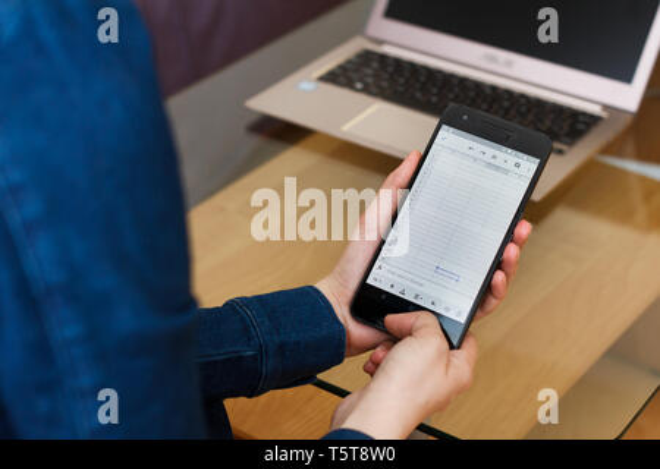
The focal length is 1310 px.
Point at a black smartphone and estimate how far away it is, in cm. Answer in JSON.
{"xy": [453, 220], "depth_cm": 95.9}
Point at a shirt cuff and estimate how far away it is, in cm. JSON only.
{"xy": [294, 336], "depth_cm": 93.6}
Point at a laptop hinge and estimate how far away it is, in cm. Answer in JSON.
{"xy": [495, 78], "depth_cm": 125.9}
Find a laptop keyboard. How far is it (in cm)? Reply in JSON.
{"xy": [458, 91], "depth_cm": 123.1}
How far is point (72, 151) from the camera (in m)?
0.62
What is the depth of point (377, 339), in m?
0.99
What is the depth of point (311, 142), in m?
1.24
